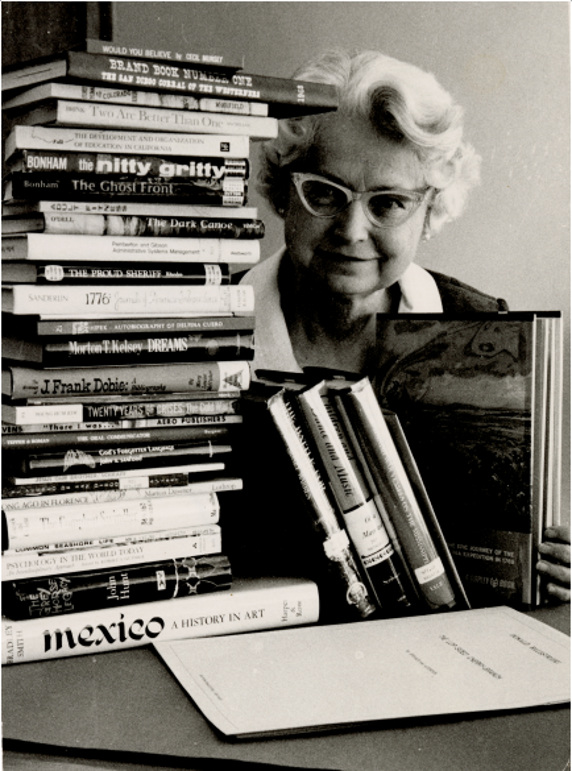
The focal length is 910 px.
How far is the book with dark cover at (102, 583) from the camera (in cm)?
86.8
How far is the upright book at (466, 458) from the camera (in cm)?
99.8
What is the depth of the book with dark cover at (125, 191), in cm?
88.6
